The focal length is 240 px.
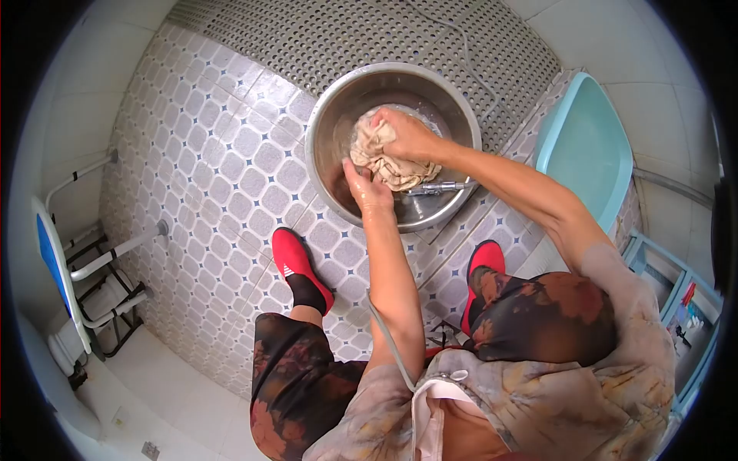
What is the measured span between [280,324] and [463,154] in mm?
386

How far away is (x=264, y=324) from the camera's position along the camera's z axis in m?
0.333

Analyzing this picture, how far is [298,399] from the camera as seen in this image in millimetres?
196

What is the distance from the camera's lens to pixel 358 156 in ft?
1.572

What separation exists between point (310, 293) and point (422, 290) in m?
0.261

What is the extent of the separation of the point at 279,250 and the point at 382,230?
11.19 inches

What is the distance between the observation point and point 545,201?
242 mm

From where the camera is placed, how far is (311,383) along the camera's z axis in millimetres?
227

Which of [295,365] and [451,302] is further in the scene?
[451,302]

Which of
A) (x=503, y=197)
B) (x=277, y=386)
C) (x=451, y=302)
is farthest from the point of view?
(x=451, y=302)

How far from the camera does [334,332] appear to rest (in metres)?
0.683

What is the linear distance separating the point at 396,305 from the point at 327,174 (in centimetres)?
28.7

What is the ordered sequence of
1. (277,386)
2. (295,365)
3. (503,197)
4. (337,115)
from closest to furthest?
(277,386) → (295,365) → (503,197) → (337,115)

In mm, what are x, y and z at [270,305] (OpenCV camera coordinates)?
(-290, 206, 639)

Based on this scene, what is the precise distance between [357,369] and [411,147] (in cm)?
34.8

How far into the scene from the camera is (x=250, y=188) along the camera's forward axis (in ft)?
1.724

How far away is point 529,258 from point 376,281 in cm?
39.8

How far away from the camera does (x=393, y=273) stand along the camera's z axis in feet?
1.212

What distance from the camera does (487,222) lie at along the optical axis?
449 millimetres

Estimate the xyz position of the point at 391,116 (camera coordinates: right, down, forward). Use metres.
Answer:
(0.038, -0.202, 0.363)

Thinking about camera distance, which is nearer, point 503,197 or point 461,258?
point 503,197

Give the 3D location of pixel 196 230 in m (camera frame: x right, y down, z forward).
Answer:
(-0.499, -0.016, 0.554)

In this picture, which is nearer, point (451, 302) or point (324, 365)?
point (324, 365)
